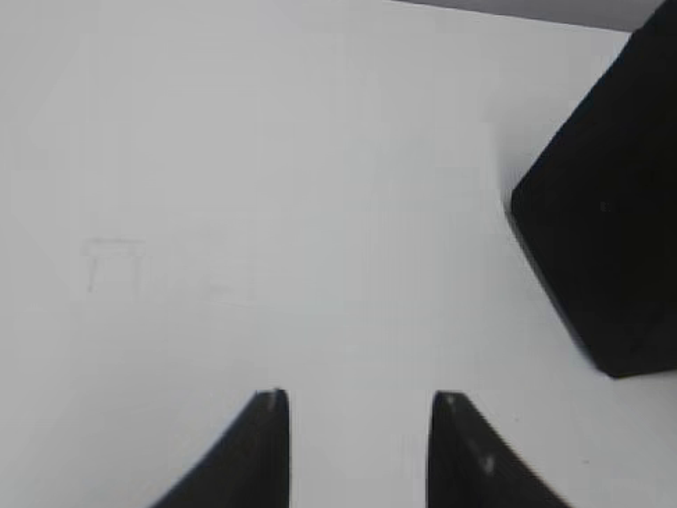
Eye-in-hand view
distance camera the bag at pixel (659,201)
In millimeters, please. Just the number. 337
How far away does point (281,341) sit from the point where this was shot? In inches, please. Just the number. 14.8
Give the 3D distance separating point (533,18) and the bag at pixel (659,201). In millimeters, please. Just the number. 416
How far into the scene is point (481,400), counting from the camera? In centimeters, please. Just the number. 36.4
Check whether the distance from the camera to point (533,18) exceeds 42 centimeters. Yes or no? yes
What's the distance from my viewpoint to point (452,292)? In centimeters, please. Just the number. 41.2
